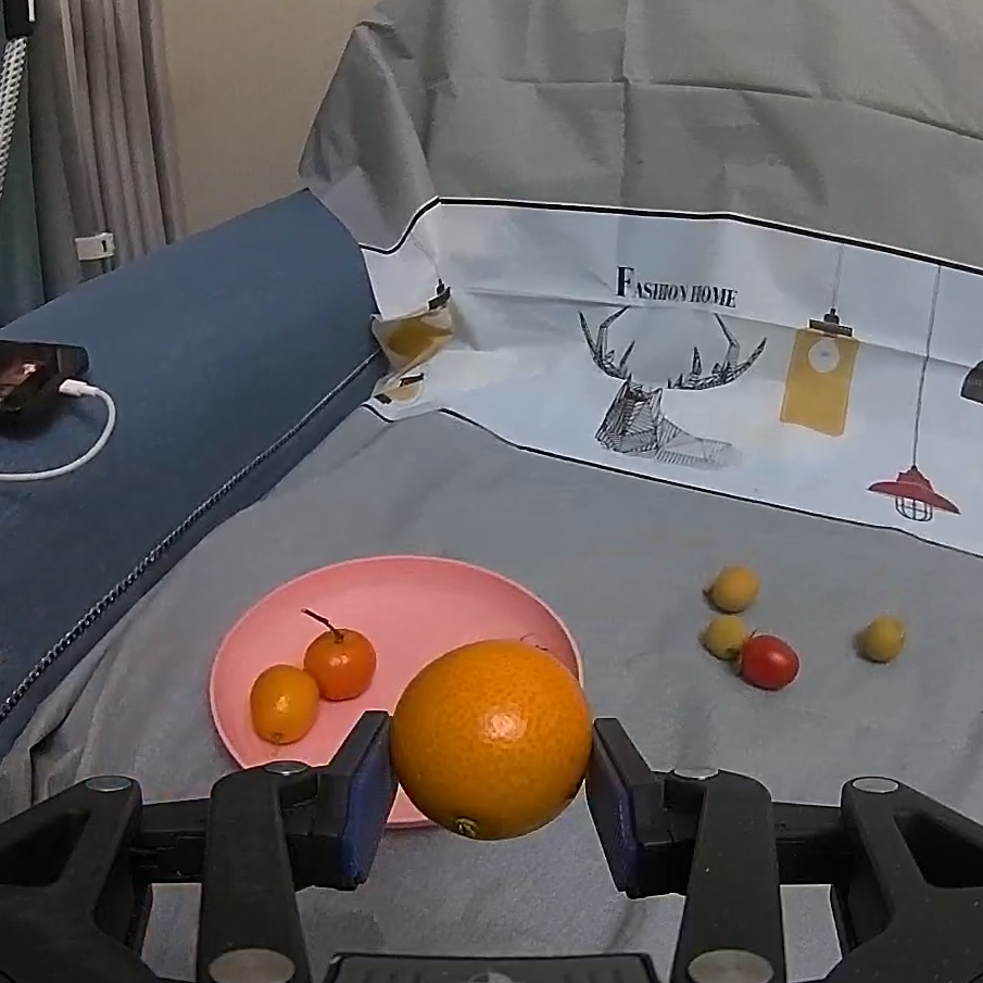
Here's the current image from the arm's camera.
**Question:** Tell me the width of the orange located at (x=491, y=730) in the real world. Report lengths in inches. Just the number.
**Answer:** 1.3

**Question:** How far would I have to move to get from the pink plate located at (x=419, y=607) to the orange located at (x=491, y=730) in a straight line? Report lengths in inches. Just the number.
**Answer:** 14.6

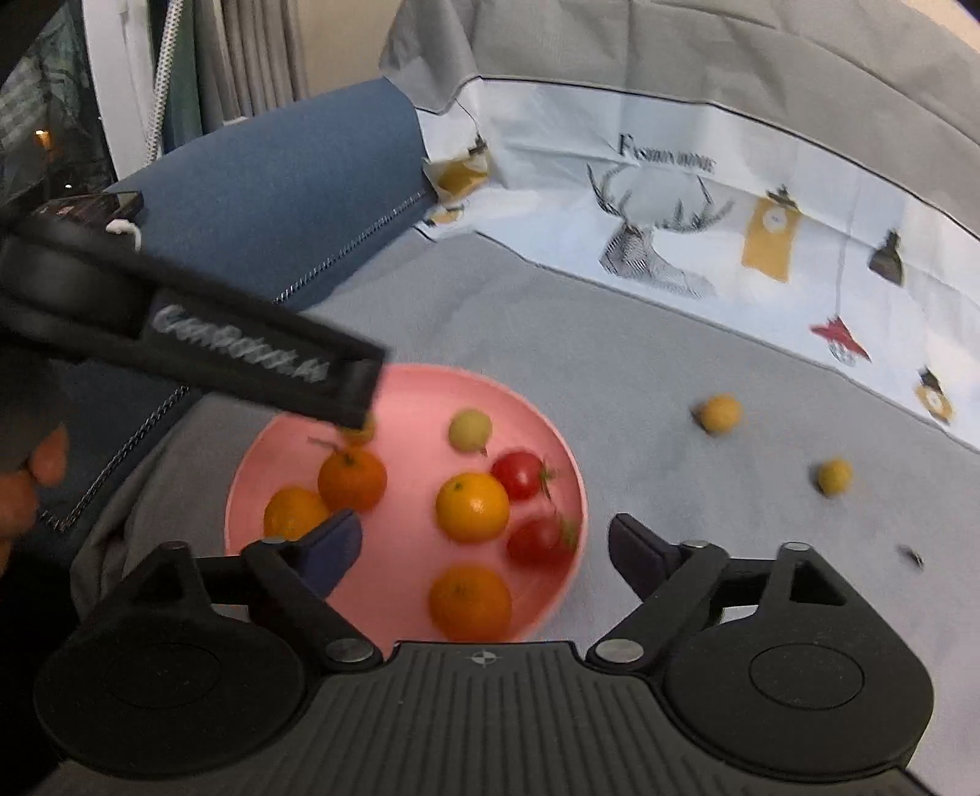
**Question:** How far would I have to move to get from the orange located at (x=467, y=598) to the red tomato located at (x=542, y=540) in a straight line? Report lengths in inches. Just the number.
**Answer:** 2.0

